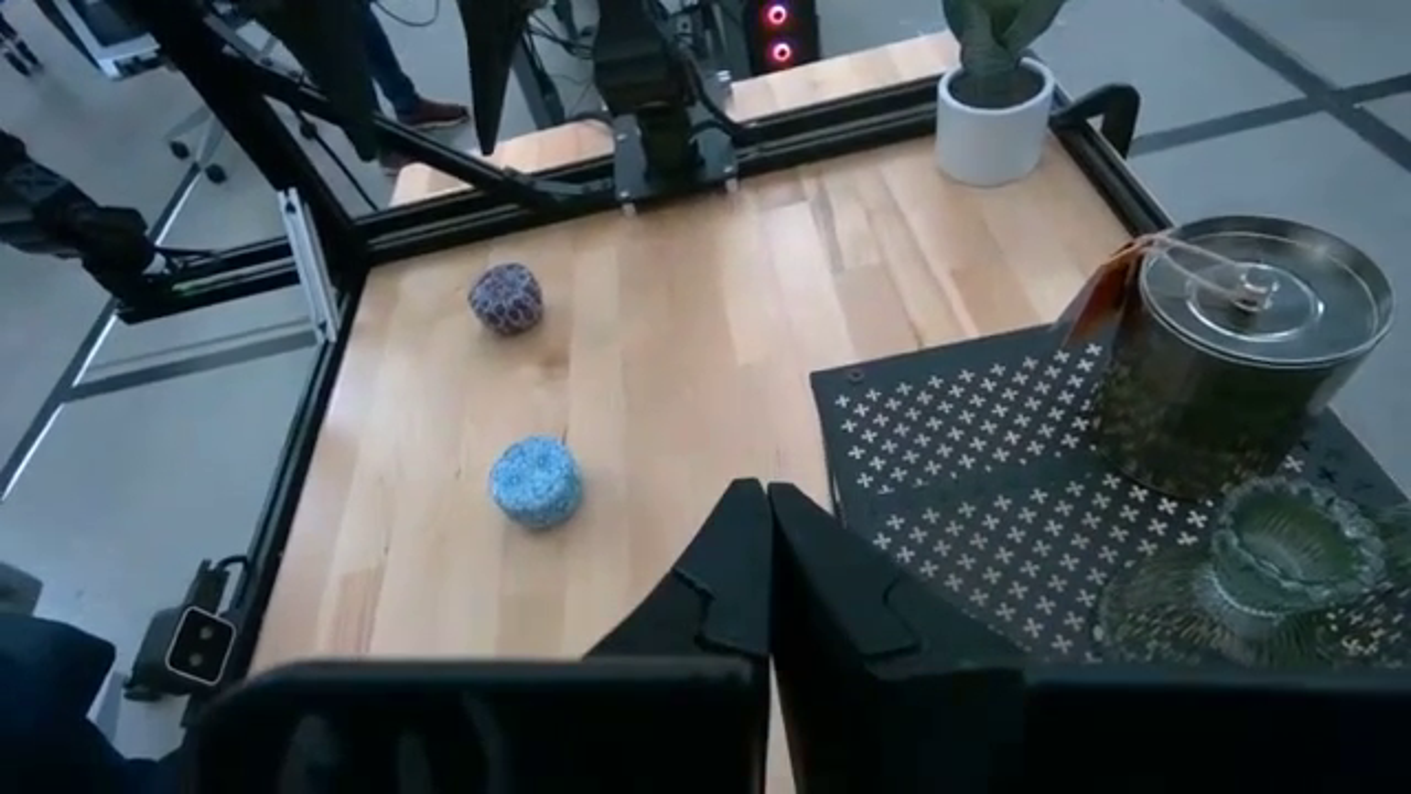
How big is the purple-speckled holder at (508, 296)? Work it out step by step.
Actual size ≈ 6.0 cm
Edge pixels: (485, 324), (533, 275)
Size in the image = √((533 - 485)² + (324 - 275)²) = 69 px
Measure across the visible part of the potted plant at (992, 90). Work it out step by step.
Actual size ≈ 9.3 cm
Edge pixels: (940, 87), (1053, 95)
Size in the image = √((1053 - 940)² + (95 - 87)²) = 113 px
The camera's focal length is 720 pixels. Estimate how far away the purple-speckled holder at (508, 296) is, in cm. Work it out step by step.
Distance from the camera = focal length · actual size / size in the image = 720 · 6.0 / 69 = 62.6 cm
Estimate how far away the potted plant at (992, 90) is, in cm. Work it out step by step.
Distance from the camera = focal length · actual size / size in the image = 720 · 9.3 / 113 = 59.3 cm
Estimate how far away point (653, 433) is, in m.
0.553
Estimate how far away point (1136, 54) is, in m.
2.125
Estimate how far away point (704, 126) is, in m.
0.736
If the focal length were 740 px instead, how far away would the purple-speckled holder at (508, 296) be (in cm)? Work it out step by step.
Distance from the camera = focal length · actual size / size in the image = 740 · 6.0 / 69 = 64.3 cm
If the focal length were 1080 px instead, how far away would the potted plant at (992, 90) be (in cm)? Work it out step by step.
Distance from the camera = focal length · actual size / size in the image = 1080 · 9.3 / 113 = 88.9 cm
